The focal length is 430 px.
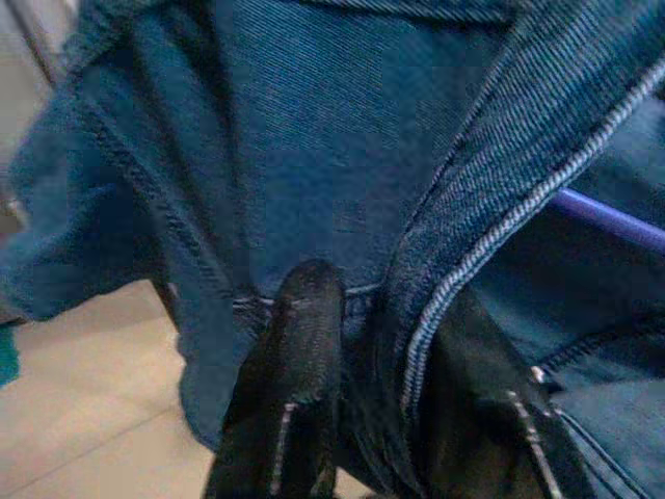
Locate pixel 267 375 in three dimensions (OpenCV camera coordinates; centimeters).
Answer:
(-1.0, 1.8, 6.3)

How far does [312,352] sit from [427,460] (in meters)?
0.024

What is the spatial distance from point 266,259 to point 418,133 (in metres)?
0.047

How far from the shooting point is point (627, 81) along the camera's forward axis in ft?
0.203

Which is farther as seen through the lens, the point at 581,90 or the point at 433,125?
the point at 433,125

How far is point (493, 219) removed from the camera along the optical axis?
2.59 inches

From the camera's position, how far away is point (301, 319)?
68 mm

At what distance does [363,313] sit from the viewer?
0.097 m

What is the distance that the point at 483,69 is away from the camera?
7.7 centimetres

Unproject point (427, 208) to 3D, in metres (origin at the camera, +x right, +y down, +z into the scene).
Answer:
(0.017, -0.008, 0.081)

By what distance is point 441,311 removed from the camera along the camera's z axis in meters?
0.064

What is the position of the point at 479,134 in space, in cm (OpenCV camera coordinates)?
(2.5, -2.1, 7.4)

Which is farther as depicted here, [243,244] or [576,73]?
[243,244]

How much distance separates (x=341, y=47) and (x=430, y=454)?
0.079 metres

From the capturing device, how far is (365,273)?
99 mm

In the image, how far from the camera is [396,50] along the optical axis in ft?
0.285

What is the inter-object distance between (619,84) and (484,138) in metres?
0.020

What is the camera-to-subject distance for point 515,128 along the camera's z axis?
68mm

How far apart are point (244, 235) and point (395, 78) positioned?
0.051m

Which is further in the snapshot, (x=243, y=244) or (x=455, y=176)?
(x=243, y=244)
